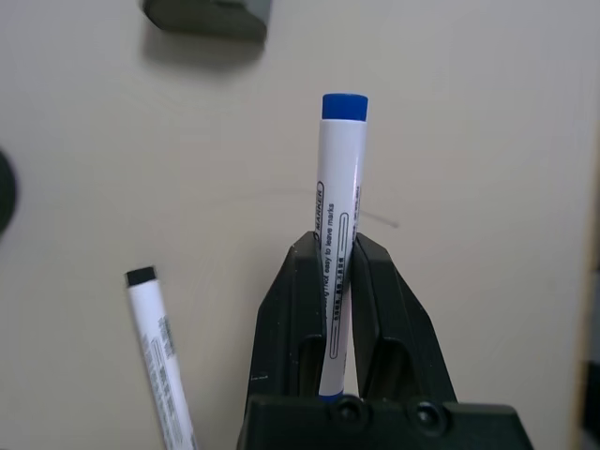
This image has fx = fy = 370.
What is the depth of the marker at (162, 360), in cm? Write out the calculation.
Real span ≈ 1.3 cm
Endpoints: (147, 364), (176, 357)
Span in pixels = √((176 - 147)² + (364 - 357)²) = 30 px
Distance from the camera = focal length · real span / span in pixels = 370 · 1.3 / 30 = 16.0 cm
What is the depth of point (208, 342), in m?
0.181
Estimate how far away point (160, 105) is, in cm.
19.1
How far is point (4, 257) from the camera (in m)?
0.182
